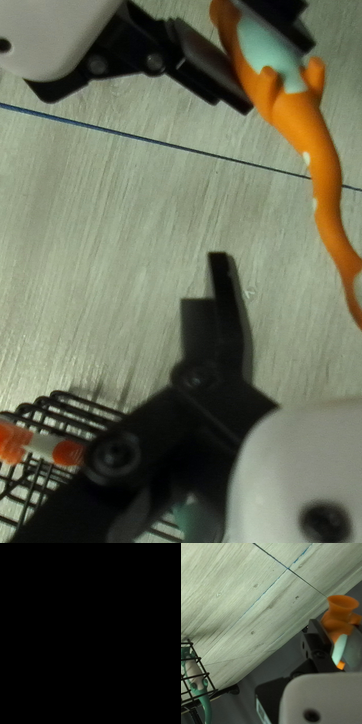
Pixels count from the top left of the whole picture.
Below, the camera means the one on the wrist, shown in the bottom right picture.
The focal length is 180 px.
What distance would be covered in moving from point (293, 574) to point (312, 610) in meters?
0.30

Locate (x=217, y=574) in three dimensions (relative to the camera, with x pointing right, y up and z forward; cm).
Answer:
(-6.5, 7.2, 21.4)

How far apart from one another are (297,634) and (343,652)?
25.82 inches

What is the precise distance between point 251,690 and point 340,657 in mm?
834

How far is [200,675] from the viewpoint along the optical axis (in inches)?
10.37

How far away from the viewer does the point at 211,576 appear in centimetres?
21.1

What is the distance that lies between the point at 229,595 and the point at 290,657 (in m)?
0.61

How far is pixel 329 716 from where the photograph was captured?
0.07 metres

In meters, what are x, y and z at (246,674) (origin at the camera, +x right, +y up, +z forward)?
(-0.125, -0.206, 0.904)

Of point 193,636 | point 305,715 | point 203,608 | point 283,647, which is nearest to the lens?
point 305,715

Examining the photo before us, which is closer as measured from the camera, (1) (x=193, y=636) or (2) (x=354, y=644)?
(2) (x=354, y=644)

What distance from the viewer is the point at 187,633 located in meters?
0.28

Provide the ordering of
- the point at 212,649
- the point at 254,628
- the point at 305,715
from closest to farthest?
the point at 305,715 < the point at 212,649 < the point at 254,628

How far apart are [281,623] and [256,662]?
0.32 meters

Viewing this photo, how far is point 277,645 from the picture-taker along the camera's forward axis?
0.77 metres

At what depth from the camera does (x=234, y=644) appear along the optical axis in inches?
17.64

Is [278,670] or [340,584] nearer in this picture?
[340,584]

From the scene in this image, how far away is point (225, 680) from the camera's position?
732 mm

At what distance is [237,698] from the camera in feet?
3.14

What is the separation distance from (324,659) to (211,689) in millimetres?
671

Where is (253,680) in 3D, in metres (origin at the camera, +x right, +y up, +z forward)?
(-0.093, -0.242, 0.917)

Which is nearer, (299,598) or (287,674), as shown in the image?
(299,598)

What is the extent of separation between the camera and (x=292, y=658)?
83.0cm
